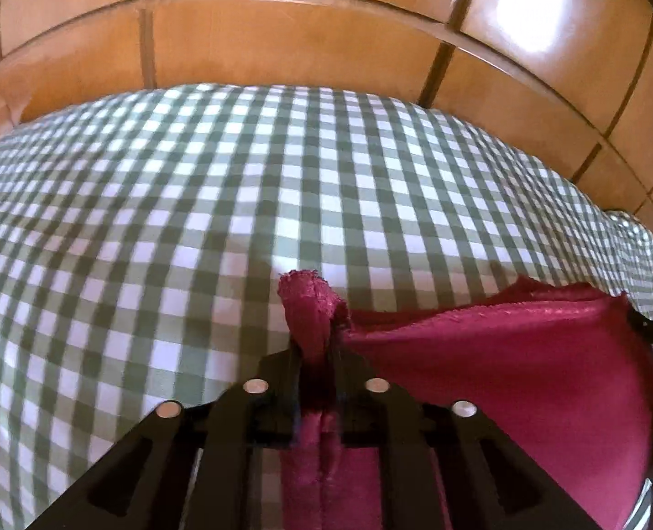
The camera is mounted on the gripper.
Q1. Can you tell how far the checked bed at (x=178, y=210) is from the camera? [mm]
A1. 167 mm

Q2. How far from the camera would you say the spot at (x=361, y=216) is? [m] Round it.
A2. 0.19 m

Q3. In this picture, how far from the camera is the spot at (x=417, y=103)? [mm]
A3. 331 mm

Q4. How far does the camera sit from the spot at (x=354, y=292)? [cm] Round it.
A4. 16 cm

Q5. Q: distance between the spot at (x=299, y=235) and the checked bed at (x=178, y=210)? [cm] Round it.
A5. 8 cm

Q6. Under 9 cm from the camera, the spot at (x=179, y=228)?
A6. no

